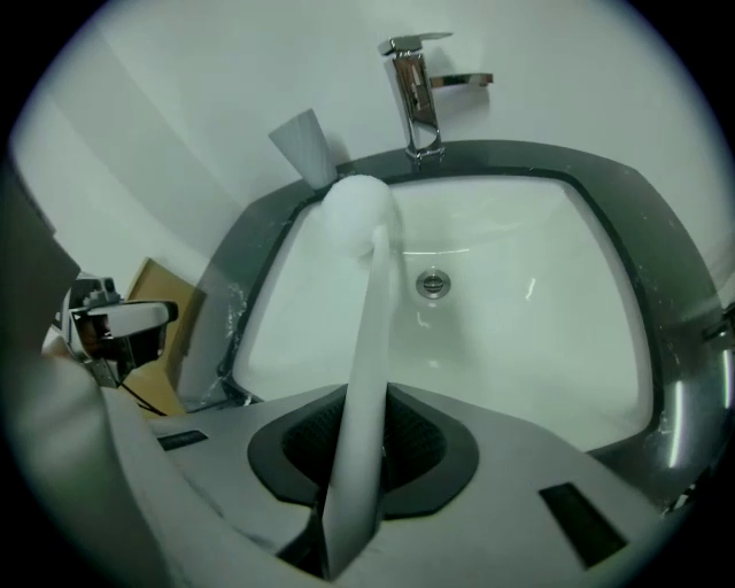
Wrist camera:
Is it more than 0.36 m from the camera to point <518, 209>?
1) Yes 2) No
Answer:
2
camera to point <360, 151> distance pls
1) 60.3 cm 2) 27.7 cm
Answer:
2
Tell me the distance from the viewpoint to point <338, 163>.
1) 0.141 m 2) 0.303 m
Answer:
2
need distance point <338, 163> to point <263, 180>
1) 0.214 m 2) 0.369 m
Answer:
1
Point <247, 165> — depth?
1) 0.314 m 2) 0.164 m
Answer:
1
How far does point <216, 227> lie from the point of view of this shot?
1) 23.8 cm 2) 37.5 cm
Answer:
2
